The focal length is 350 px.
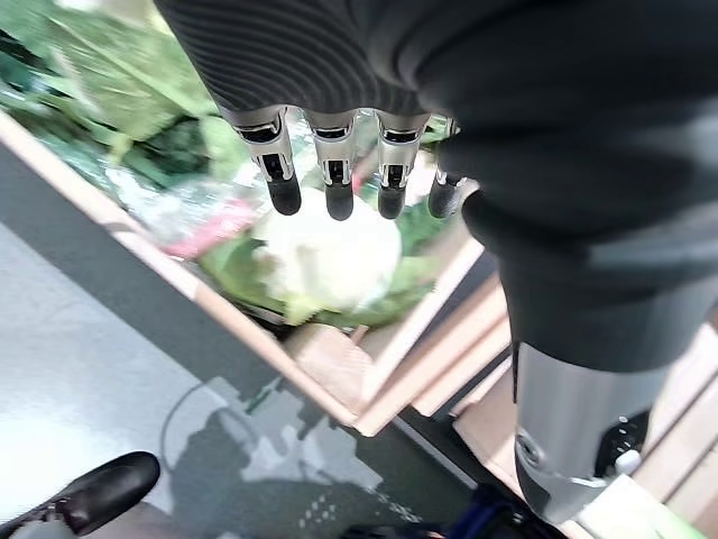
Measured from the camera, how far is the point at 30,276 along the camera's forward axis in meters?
0.563

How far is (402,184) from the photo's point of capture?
155 millimetres

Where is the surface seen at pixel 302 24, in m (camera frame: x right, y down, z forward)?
(-0.012, -0.048, 0.063)

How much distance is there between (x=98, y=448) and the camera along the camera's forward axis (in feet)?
1.755

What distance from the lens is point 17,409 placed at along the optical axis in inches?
19.91

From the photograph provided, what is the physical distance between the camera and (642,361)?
7.4 centimetres

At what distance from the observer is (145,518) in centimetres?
53.7

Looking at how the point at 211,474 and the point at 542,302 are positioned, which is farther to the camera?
the point at 211,474

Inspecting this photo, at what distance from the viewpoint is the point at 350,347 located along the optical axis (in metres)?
0.196

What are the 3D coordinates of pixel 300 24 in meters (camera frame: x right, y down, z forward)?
(-0.012, -0.048, 0.063)

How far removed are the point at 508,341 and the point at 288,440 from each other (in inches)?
19.99

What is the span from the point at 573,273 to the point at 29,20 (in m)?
0.333

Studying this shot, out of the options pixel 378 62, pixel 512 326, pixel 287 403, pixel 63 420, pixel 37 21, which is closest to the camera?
pixel 378 62

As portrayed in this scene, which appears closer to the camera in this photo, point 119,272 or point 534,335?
point 534,335

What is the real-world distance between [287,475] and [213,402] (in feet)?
0.625

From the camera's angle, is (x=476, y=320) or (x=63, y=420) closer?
(x=476, y=320)

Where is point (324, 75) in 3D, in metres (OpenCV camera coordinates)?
(-0.009, -0.046, 0.076)

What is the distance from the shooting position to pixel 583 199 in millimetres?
55

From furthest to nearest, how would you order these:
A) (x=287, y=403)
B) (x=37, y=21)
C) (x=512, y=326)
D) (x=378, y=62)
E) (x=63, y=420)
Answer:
1. (x=287, y=403)
2. (x=63, y=420)
3. (x=37, y=21)
4. (x=512, y=326)
5. (x=378, y=62)

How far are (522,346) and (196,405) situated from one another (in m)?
0.651

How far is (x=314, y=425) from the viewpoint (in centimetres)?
69.1

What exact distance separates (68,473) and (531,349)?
68.7cm

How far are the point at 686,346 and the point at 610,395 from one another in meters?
0.018
